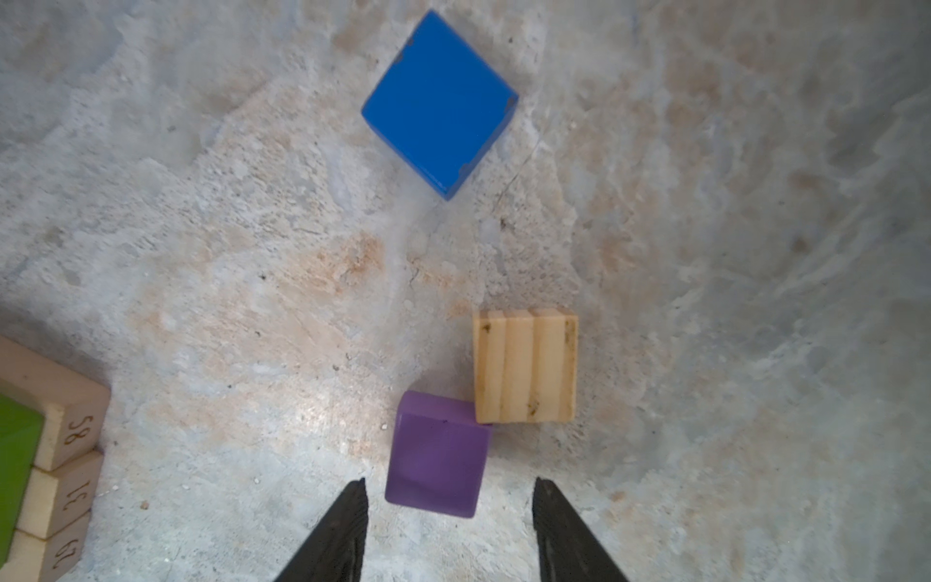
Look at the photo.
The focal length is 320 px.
### Give the pixel coordinates of a dark-blue cube. If something is missing from the image, reply absent.
(438, 104)

### Would you mind estimating how wide the ridged tan block is? Answer in a sentence. If something is missing from the image, reply absent.
Measured across, the ridged tan block comes to 2.9 cm.

